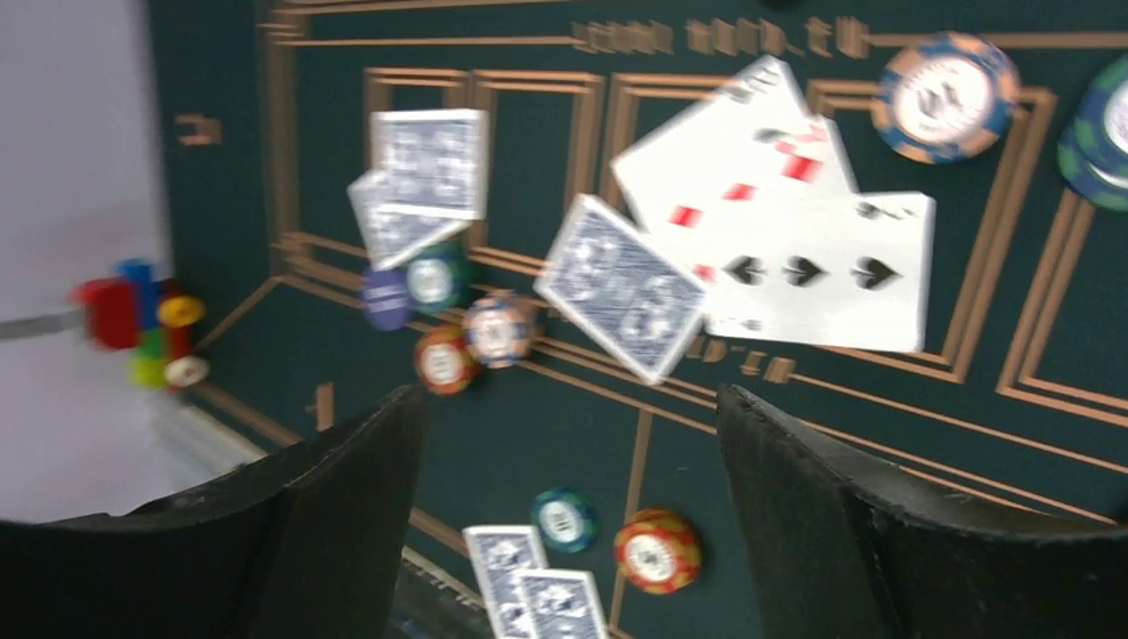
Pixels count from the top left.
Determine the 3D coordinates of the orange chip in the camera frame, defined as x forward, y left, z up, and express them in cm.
[29.8, -4.2, -11.5]

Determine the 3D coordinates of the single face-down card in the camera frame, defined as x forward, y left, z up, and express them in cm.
[29.9, -2.5, 2.2]

